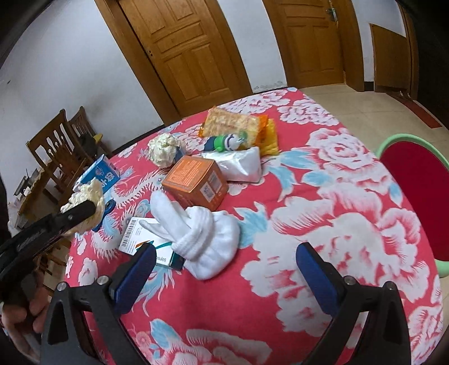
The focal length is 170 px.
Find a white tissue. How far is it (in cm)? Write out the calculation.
Pixel: (162, 146)
Opposite edges: (153, 163), (172, 135)
Span in the image = √((172 − 153)² + (163 − 135)²) = 34 px
Actual span ≈ 4.9 cm
Distance from the camera = focal length × actual span / span in the image = 170 × 4.9 / 34 = 24.5 cm
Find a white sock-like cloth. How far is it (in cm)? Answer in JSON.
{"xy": [203, 236], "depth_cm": 12.9}
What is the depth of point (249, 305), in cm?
11.6
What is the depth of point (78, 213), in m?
0.129
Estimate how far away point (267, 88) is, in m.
1.402
